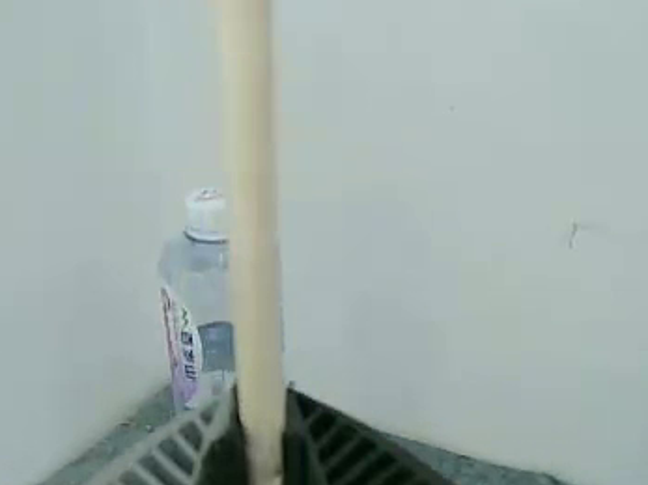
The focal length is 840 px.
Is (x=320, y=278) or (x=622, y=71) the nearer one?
(x=622, y=71)

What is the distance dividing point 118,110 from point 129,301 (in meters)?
0.15

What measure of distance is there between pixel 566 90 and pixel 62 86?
0.34 meters

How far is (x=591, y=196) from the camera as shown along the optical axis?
519 mm

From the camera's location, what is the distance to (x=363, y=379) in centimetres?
65.7

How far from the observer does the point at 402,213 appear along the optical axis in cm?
59.3

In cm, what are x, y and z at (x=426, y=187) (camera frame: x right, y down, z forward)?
(7.0, -3.8, 57.6)

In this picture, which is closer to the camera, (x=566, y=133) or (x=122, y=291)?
(x=566, y=133)

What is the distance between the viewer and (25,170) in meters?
0.57

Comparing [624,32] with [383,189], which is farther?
[383,189]

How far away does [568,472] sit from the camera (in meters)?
0.58

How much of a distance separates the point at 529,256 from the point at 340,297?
6.12 inches

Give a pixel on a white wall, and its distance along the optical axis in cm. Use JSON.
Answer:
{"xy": [527, 94], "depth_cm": 51.6}

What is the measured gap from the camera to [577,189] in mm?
522

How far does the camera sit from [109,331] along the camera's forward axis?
25.60 inches

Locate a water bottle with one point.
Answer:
[195, 308]

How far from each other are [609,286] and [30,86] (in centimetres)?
40.0

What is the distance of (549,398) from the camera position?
0.58 metres

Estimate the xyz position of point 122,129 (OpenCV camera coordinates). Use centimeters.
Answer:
(-15.1, -8.5, 63.7)
